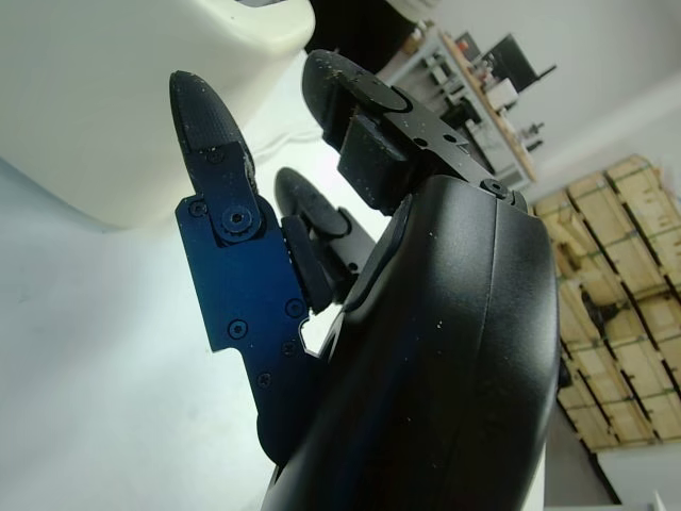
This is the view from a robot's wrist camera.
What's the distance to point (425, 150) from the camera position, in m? 0.09
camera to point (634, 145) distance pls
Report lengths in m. 2.59
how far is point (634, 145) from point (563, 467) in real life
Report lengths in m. 2.72
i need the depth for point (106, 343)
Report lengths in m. 0.18
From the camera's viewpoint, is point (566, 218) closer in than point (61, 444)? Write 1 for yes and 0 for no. 0
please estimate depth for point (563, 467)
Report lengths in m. 2.57
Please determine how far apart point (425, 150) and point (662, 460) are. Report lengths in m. 3.98
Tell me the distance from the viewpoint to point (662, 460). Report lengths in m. 2.47
